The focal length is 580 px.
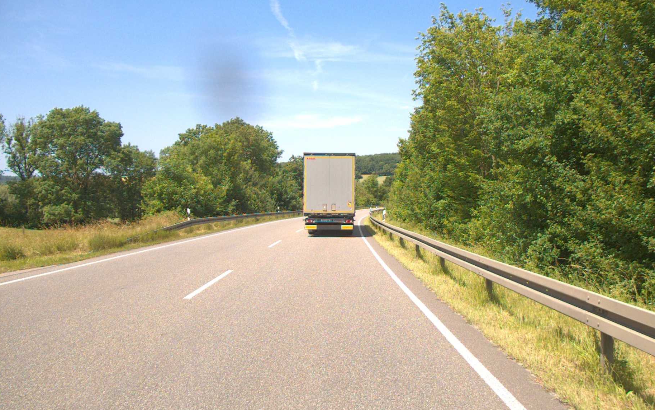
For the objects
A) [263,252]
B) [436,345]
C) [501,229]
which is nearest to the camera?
[436,345]

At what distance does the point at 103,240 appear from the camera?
18.3 meters

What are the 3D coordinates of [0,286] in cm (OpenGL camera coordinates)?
(-601, -143, -1072)

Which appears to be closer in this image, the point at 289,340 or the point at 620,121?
the point at 289,340

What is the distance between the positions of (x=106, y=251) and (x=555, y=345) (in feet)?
50.5

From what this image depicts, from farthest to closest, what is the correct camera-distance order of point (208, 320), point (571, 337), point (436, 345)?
point (208, 320)
point (436, 345)
point (571, 337)

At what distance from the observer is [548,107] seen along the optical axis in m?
16.0

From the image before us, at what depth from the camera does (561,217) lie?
43.7ft

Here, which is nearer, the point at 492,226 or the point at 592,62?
the point at 592,62

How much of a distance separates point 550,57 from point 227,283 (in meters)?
8.46

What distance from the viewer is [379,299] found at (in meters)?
9.50

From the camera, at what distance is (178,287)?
422 inches

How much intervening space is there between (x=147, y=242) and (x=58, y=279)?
33.6 feet

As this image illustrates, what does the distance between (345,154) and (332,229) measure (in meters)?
3.46

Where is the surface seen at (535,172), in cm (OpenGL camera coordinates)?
(521, 78, -1446)

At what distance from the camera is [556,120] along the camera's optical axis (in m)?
13.4

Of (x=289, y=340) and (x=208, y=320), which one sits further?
(x=208, y=320)

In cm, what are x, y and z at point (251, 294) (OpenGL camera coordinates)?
(-132, -148, -1001)

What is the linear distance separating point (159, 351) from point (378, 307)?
373 centimetres

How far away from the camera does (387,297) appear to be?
9.74m

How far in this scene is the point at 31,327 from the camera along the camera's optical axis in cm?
731

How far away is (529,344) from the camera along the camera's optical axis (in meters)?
6.20

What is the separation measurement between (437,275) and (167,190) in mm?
32699
